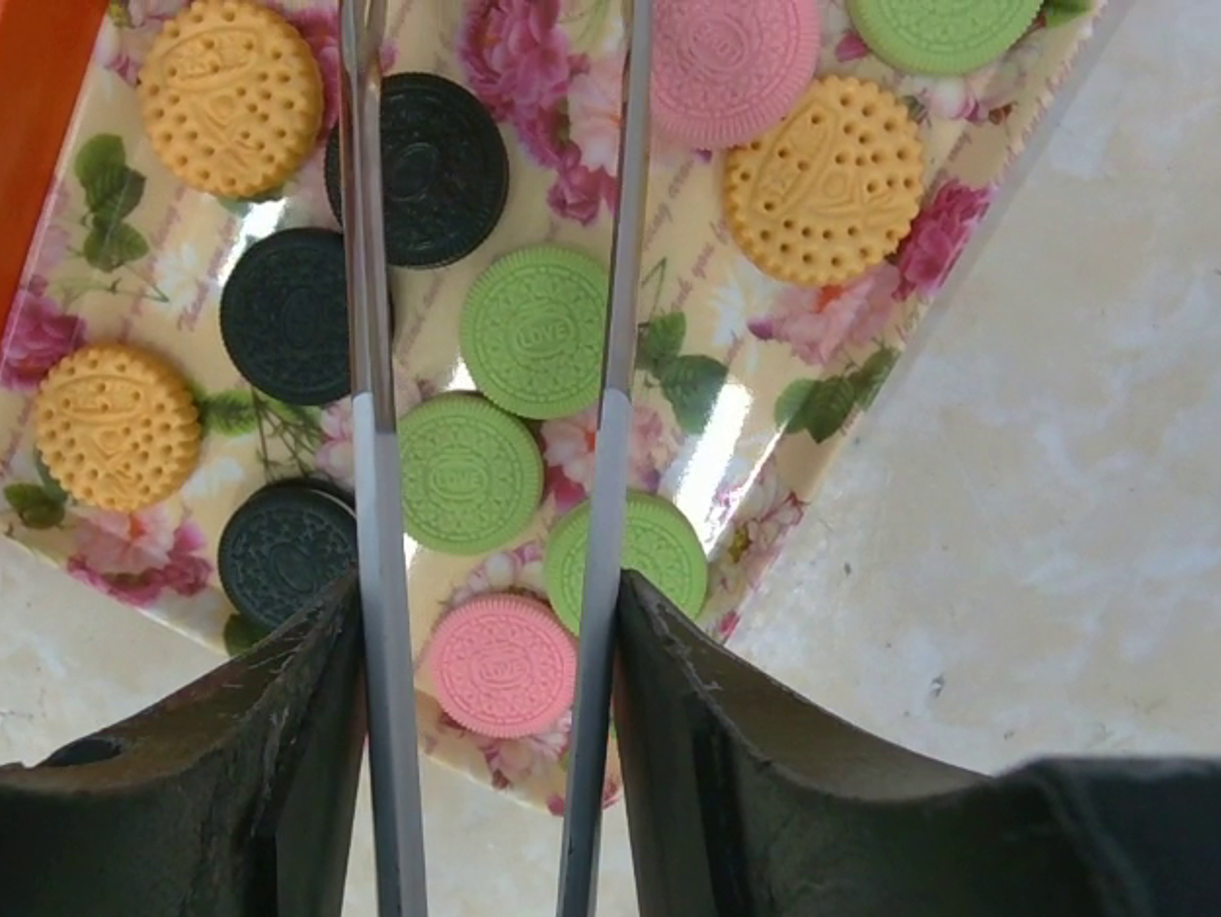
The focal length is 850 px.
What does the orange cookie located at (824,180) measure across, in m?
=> I'd estimate 0.05m.
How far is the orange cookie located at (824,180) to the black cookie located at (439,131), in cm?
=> Just about 9cm.
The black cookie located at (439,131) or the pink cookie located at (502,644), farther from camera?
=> The farther one is the pink cookie.
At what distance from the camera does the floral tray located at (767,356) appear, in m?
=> The depth is 0.22m.
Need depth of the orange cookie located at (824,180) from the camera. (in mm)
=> Its depth is about 200mm.
